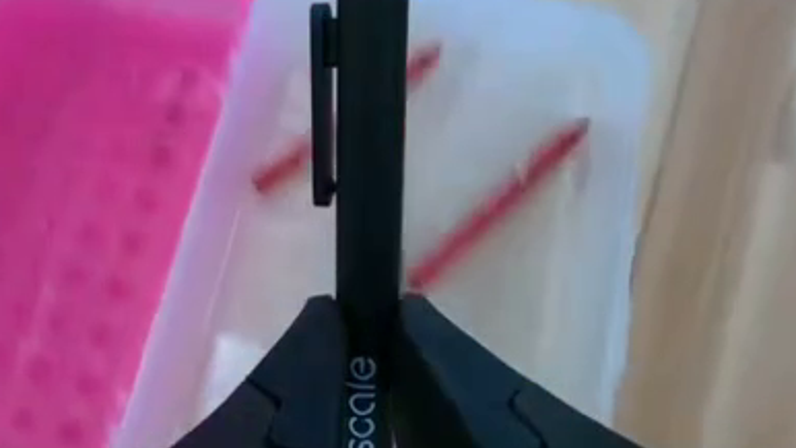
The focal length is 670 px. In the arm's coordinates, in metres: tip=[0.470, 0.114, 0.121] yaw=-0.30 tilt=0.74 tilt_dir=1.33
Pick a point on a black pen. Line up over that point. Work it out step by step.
Black pen: pixel (368, 147)
Going straight down, the gripper lands at: (373, 331)
Error right in the image ≈ 0.000 m
Error up in the image ≈ 0.021 m
Image right, in the arm's axes = (cos(yaw), sin(yaw)) = (cos(-0.30), sin(-0.30)) = (0.955, -0.296)
Image up, in the arm's axes = (-sin(yaw), cos(yaw)) = (0.296, 0.955)
Move = error right · image right + error up · image up = 0.000 · (0.955, -0.296) + 0.021 · (0.296, 0.955) = (0.006, 0.020) m
New position = tip + move = (0.470, 0.114) + (0.006, 0.020) = (0.476, 0.134) m
Distance to move = √(0.006² + 0.020²) = 0.021 m
Lined up to begin with (within 0.02 m)? 0.021 ≥ 0.02, so no
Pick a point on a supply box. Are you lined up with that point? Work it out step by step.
Supply box: pixel (514, 126)
Going straight down, the gripper lands at: (373, 331)
Error right in the image ≈ 0.058 m
Error up in the image ≈ 0.100 m
Image right, in the arm's axes = (cos(yaw), sin(yaw)) = (cos(-0.30), sin(-0.30)) = (0.955, -0.296)
Image up, in the arm's axes = (-sin(yaw), cos(yaw)) = (0.296, 0.955)
Move = error right · image right + error up · image up = 0.058 · (0.955, -0.296) + 0.100 · (0.296, 0.955) = (0.085, 0.078) m
New position = tip + move = (0.470, 0.114) + (0.085, 0.078) = (0.555, 0.192) m
Distance to move = √(0.085² + 0.078²) = 0.115 m
Lined up (within 0.02 m)? 0.115 ≥ 0.02, so no
